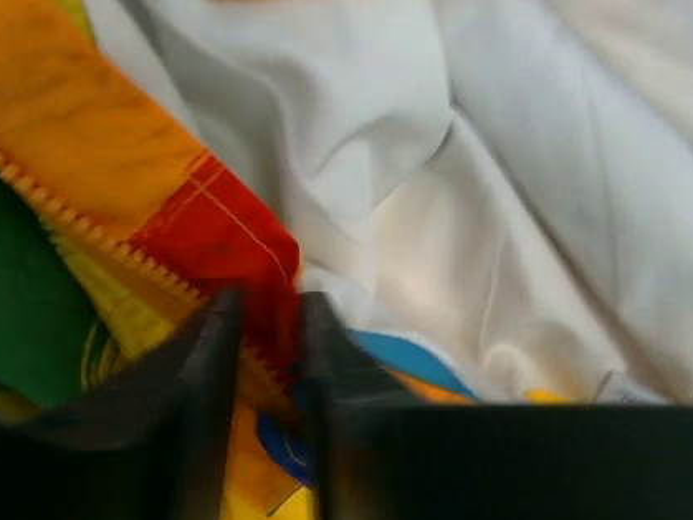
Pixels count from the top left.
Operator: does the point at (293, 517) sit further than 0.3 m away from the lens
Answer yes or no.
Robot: No
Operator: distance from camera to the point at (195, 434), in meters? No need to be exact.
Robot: 0.08 m
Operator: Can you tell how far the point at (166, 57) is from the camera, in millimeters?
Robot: 138 mm
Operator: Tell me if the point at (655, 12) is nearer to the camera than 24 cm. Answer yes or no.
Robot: Yes
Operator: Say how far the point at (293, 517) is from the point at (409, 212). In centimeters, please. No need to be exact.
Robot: 8 cm
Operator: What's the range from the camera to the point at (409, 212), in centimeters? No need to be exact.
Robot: 17 cm
